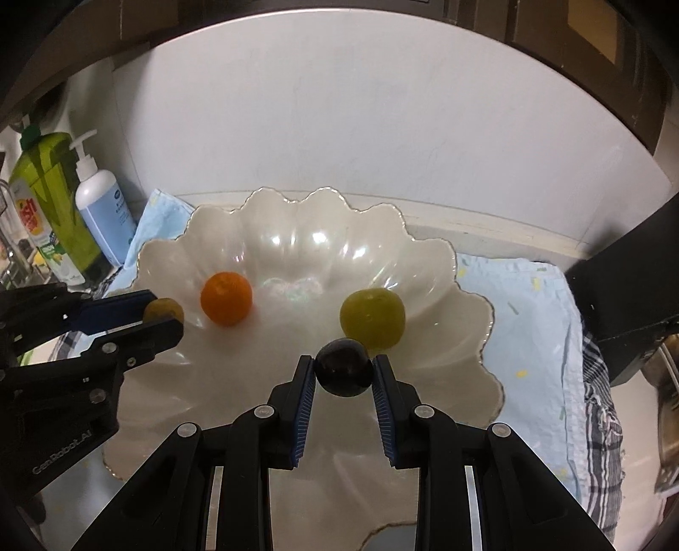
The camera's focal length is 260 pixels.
The real-world width of the green fruit near [371, 314] is close to 4.6 centimeters.
The estimated depth of the green fruit near [371, 314] from the camera is 17.6 centimeters.
Between the small orange fruit near [227, 291] and the green fruit near [371, 314], the distance is 11.2 centimeters.
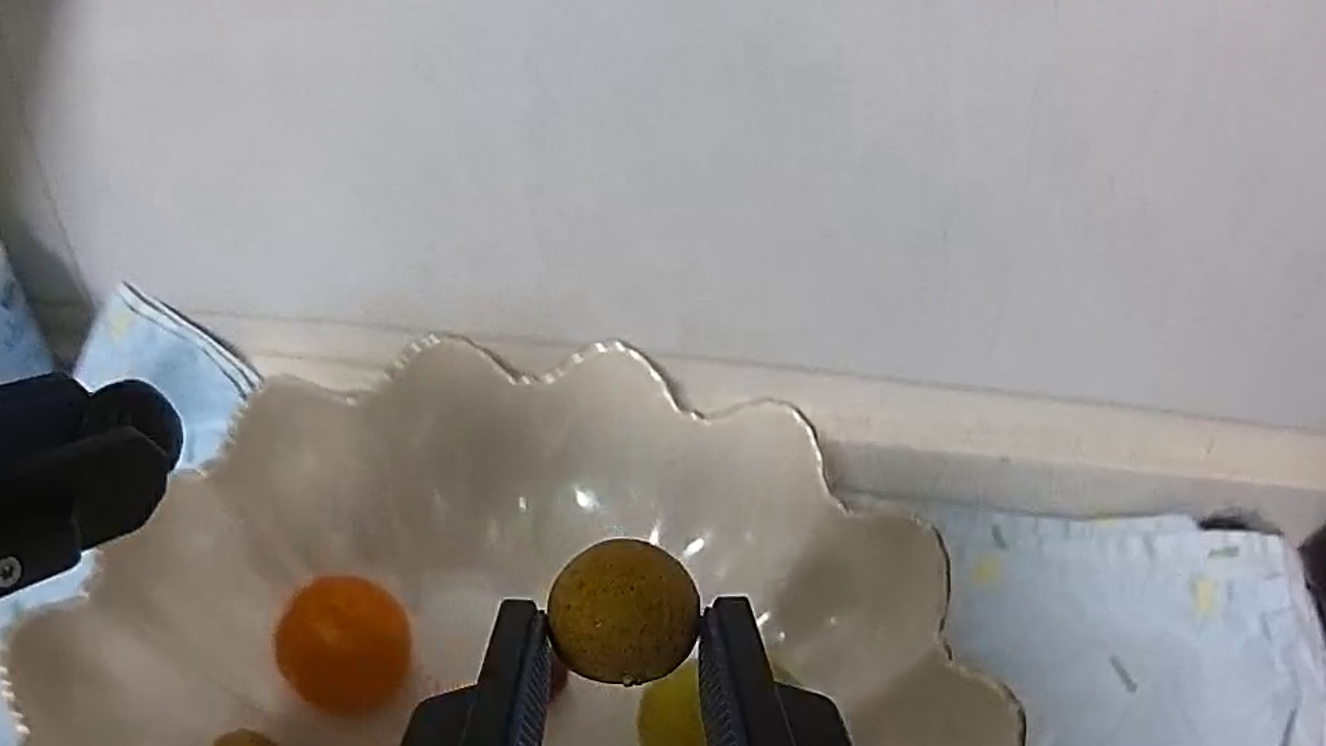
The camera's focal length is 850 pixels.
The real-world width of the round brownish-green fruit near [622, 599] is close to 2.2 centimeters.
The estimated depth of the round brownish-green fruit near [622, 599] from the camera is 11.7 centimeters.
